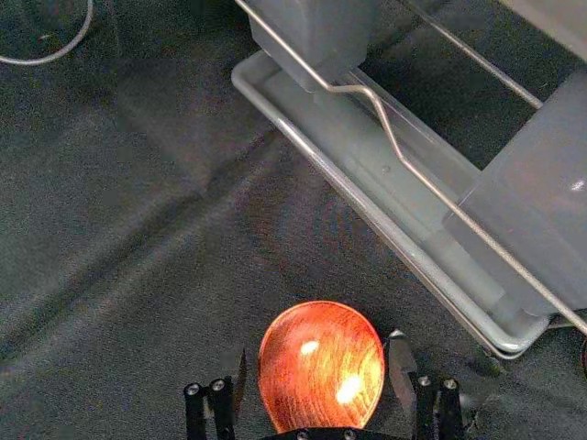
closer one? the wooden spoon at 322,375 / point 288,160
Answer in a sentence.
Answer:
Between the wooden spoon at 322,375 and point 288,160, the one that comes first in depth is the wooden spoon at 322,375.
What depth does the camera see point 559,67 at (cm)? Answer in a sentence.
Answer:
Point 559,67 sits 25.7 cm from the camera.
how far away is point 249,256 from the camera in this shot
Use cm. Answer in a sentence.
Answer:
Judging by eye, point 249,256 is 20.9 cm from the camera.
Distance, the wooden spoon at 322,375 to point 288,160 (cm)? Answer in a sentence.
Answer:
The distance from the wooden spoon at 322,375 to point 288,160 is 13.0 cm.
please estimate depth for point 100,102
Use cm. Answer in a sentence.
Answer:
The camera is separated from point 100,102 by 24.5 cm.
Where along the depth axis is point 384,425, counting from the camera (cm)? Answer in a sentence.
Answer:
In camera coordinates, point 384,425 has a depth of 18.1 cm.
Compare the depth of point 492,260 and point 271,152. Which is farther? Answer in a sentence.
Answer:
For point 492,260 versus point 271,152, the deeper object is point 271,152.
